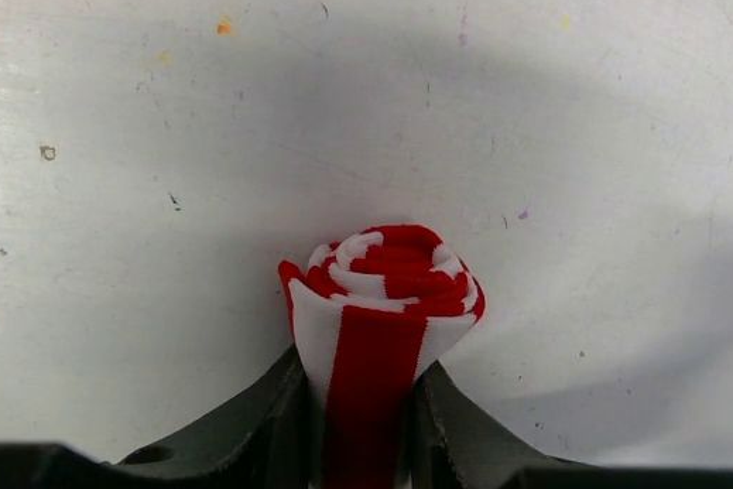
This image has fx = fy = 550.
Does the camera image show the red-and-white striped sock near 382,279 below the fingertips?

no

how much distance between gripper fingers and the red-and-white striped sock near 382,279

0.039 m

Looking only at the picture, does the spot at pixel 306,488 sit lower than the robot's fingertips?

yes

